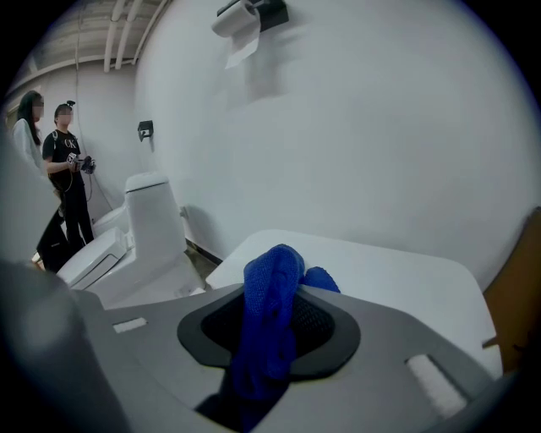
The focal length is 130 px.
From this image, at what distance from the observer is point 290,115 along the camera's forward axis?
0.246 m

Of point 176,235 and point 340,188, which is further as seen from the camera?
point 176,235

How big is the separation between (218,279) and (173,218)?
1.453ft

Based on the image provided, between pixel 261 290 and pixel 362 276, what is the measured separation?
0.124 metres

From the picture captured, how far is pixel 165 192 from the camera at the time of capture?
39.8 centimetres

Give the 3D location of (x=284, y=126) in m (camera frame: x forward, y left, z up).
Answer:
(0.264, -0.033, 0.216)

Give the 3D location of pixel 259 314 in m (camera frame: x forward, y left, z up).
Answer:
(0.073, 0.008, -0.064)

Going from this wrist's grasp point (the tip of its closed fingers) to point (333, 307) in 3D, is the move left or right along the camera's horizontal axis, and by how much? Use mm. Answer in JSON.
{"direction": "right", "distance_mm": 43}

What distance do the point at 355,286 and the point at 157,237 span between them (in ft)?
1.932

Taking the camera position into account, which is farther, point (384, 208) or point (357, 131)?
point (384, 208)

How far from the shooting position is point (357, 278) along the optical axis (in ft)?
0.404

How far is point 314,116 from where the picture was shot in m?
0.223

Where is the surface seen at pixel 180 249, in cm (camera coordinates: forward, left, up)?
(47.9, 39.0, -14.0)

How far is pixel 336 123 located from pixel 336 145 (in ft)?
0.144

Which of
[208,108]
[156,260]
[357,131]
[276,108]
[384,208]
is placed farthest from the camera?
[156,260]

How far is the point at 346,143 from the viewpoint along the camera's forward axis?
0.705 ft

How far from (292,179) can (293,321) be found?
0.956 feet

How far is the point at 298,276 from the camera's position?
9.3 cm

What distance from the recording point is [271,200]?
0.369m

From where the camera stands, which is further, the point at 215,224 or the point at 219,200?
the point at 215,224

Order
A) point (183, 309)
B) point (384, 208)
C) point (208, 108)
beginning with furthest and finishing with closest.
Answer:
point (208, 108) > point (384, 208) > point (183, 309)

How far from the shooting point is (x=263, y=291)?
0.080 m

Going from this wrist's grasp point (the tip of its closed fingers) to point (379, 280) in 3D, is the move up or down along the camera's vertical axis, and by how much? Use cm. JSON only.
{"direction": "down", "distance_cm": 2.0}

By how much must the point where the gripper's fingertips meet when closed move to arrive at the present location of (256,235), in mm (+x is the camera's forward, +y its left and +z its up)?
(113, 18, 22)

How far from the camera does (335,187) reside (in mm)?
263

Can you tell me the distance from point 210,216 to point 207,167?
0.807 feet

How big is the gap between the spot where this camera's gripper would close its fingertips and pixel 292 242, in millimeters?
98
